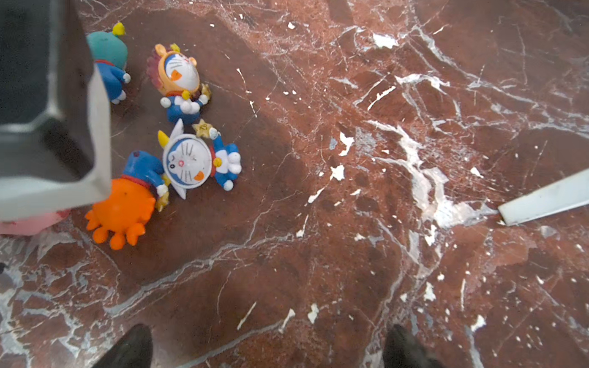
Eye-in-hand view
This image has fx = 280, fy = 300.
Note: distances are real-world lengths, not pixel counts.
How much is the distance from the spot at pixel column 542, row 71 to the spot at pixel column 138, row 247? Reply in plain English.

As the crow flies, the spot at pixel column 542, row 71 to the spot at pixel column 138, row 247 is 330 millimeters.

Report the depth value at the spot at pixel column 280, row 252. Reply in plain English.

Measured from the camera, the spot at pixel column 280, row 252 is 167 millimeters away.

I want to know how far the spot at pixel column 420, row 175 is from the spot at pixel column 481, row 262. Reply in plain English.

In the real scene, the spot at pixel column 420, row 175 and the spot at pixel column 481, row 262 are separated by 58 millimeters, point to point.

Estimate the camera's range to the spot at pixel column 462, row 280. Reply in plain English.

The depth of the spot at pixel column 462, row 280 is 179 millimeters.

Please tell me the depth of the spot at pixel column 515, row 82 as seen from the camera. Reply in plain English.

The spot at pixel column 515, row 82 sits 246 millimeters from the camera.

